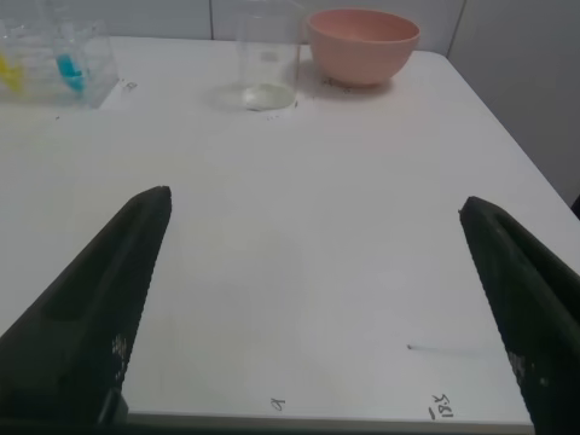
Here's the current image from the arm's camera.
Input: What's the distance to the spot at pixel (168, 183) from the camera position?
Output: 35.7cm
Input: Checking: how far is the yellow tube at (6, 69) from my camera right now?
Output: 43.6cm
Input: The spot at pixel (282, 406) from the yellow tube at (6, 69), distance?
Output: 47.3cm
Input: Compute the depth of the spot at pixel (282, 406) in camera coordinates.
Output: 21.4cm
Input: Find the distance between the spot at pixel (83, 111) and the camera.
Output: 44.7cm
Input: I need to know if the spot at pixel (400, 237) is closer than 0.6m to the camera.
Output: yes
